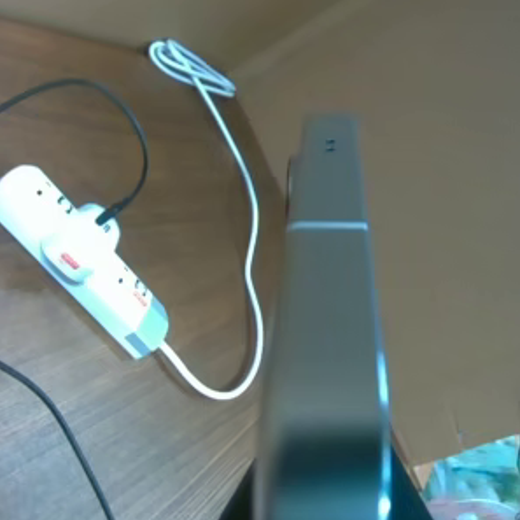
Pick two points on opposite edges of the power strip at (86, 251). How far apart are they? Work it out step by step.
Physical span ≈ 20.3 cm
Edges: (9, 174), (167, 331)
Apparent span = √((167 − 9)² + (331 − 174)²) = 223 px
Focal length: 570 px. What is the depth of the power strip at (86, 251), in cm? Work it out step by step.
Depth = focal length × physical span / apparent span = 570 × 20.3 / 223 = 51.9 cm
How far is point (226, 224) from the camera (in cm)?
81.2
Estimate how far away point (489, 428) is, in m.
0.988
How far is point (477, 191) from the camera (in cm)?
89.7
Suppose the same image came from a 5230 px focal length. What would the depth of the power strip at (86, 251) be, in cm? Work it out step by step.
Depth = focal length × physical span / apparent span = 5230 × 20.3 / 223 = 476.1 cm
